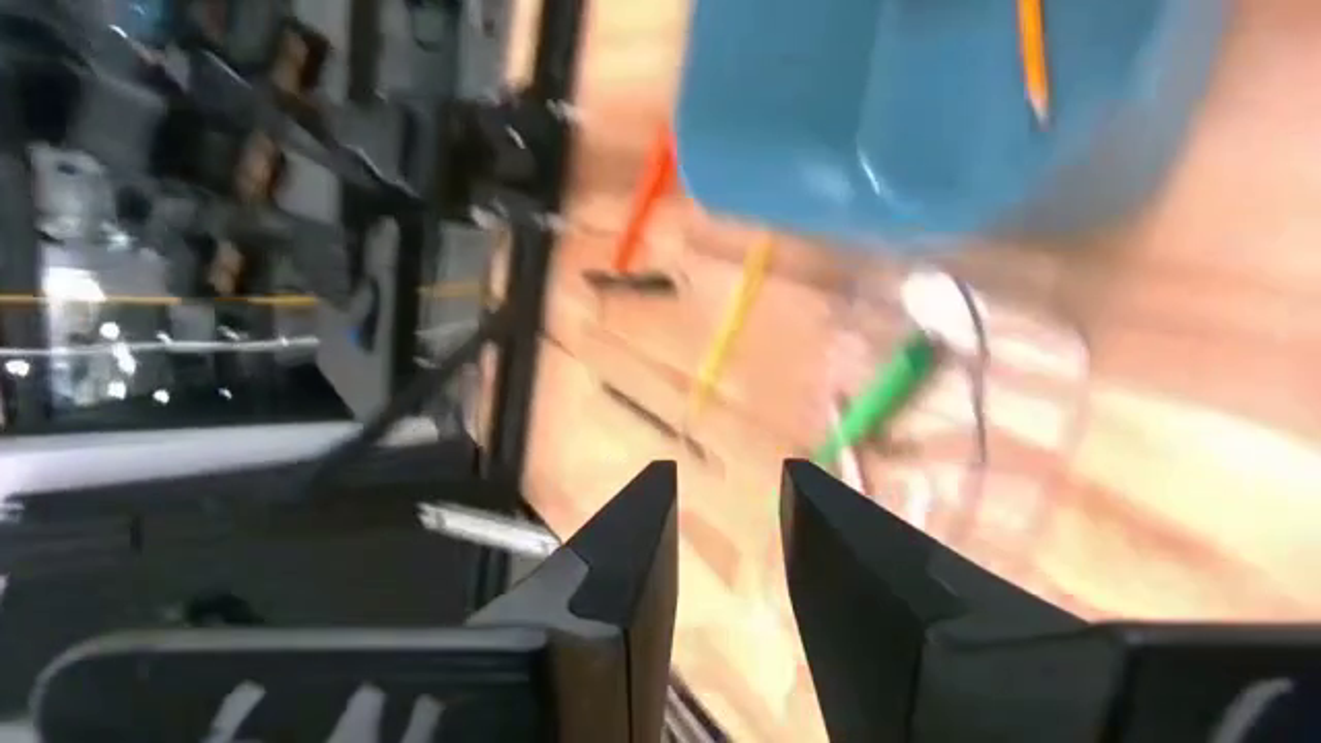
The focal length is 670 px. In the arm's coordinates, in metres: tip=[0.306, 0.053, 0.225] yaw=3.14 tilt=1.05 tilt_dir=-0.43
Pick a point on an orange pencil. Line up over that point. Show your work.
Orange pencil: pixel (1028, 52)
Spot straight below the gripper: (1270, 428)
Gap right in the picture ≈ -0.081 m
Gap up in the picture ≈ 0.165 m
Picture right, in the arm's axes = (cos(yaw), sin(yaw)) = (cos(3.14), sin(3.14)) = (-1.000, 0.002)
Picture up, in the arm's axes = (-sin(yaw), cos(yaw)) = (-0.002, -1.000)
Move = gap right · picture right + gap up · picture up = -0.081 · (-1.000, 0.002) + 0.165 · (-0.002, -1.000) = (0.081, -0.165) m
Target = tip + move = (0.306, 0.053) + (0.081, -0.165) = (0.387, -0.112) m
Distance to move = √(0.081² + (-0.165)²) = 0.184 m
Already lined up (within 0.02 m)? 0.184 ≥ 0.02, so no
